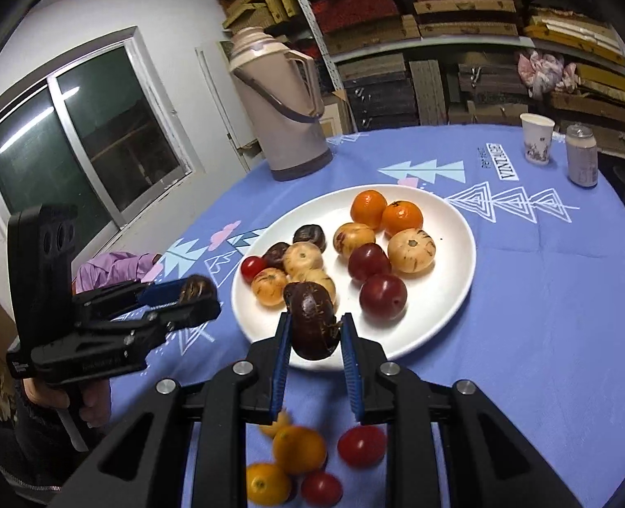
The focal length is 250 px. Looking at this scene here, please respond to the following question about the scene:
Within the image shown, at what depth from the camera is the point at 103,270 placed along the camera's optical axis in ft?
2.382

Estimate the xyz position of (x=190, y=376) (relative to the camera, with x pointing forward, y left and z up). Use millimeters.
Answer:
(233, 136, -135)

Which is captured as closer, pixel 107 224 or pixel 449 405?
pixel 449 405

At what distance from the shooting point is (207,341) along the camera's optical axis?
267mm

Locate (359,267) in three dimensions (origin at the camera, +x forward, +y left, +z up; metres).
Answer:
(0.226, -0.042, -0.012)

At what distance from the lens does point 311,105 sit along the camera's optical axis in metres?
0.495

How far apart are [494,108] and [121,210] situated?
2060mm

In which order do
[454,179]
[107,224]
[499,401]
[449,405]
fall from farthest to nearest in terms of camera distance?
1. [107,224]
2. [454,179]
3. [499,401]
4. [449,405]

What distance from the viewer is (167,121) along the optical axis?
3.898ft

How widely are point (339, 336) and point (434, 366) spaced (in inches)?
4.14

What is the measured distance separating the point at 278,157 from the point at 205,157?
109.4 cm

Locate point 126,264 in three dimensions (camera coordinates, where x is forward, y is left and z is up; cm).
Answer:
(77.5, 71.2, -3.7)

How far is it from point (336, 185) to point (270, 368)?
42.0 centimetres

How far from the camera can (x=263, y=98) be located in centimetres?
44.9

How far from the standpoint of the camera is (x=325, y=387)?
185mm

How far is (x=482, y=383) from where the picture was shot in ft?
0.450

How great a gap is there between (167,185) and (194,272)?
121.6 centimetres

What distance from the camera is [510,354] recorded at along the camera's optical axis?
14.2 centimetres

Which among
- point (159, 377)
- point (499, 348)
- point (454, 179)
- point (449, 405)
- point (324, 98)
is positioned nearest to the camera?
point (449, 405)

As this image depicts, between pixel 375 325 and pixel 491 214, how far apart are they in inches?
8.55

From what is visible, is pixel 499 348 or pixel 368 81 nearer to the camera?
pixel 499 348

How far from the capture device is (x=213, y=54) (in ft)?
3.879

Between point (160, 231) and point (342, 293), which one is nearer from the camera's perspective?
point (342, 293)
